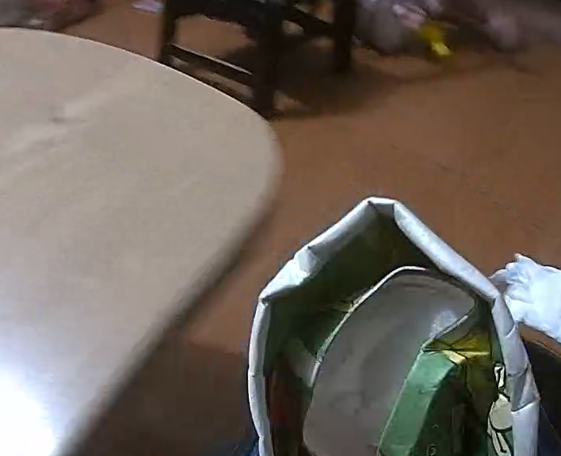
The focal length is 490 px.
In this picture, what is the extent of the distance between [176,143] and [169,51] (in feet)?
3.608

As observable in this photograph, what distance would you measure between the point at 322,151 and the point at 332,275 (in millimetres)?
907

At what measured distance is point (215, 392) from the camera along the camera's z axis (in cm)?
60.4

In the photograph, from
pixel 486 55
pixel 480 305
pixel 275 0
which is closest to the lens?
pixel 480 305

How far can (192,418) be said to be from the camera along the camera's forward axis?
22.64 inches

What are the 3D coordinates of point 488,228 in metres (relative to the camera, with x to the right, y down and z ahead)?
(0.379, -0.004, 0.838)

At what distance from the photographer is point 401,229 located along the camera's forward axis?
0.301 feet

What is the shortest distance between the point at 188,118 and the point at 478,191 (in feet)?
2.620

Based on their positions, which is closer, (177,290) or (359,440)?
(359,440)

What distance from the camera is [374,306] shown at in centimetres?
10.1

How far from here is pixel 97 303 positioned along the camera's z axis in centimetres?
16.3

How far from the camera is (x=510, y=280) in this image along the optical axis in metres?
0.172

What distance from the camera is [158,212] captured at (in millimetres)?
197

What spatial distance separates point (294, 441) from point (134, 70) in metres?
0.268

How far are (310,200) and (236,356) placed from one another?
340mm

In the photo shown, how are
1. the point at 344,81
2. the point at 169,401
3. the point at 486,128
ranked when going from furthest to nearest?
1. the point at 344,81
2. the point at 486,128
3. the point at 169,401

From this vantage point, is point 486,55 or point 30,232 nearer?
point 30,232

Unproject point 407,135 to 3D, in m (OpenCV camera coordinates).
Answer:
(0.277, -0.210, 1.050)

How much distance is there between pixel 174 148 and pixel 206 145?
1.6 cm

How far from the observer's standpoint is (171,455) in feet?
1.765

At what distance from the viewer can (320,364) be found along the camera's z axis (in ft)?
0.328

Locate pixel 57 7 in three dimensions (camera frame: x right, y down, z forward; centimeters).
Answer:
(-86.6, -81.6, 154.7)
